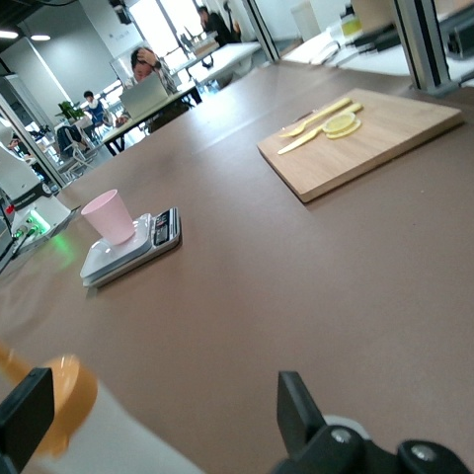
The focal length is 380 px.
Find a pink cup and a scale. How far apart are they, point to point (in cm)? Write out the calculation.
Pink cup: pixel (107, 214), depth ≈ 66.9 cm
Scale: pixel (157, 234), depth ≈ 70.0 cm
Gap across the image ≈ 9.2 cm
Depth gap = 70.0 - 66.9 = 3.1 cm
Straight-line distance = √(gap across the image² + depth gap²) = √(9.2² + 3.1²) = 9.7 cm
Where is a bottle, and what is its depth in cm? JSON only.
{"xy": [94, 436], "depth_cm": 21.2}
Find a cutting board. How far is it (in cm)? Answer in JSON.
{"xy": [399, 123], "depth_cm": 57.2}
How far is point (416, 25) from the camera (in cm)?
59.1
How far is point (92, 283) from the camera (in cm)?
68.1
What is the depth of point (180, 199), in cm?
85.4
